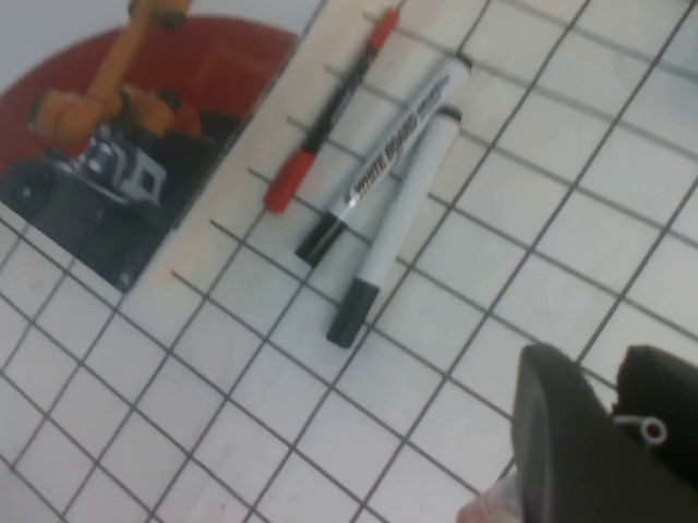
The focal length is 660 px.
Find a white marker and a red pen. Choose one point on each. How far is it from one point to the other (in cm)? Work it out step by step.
White marker: at (430, 153), depth ≈ 35.1 cm
Red pen: at (289, 179), depth ≈ 37.9 cm
Difference across the image ≈ 7.8 cm
Depth difference = 37.9 - 35.1 = 2.8 cm
Straight-line distance = √(difference across the image² + depth difference²) = √(7.8² + 2.8²) = 8.3 cm
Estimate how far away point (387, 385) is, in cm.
34.7
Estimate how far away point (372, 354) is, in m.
0.353
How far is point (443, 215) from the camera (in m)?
0.355
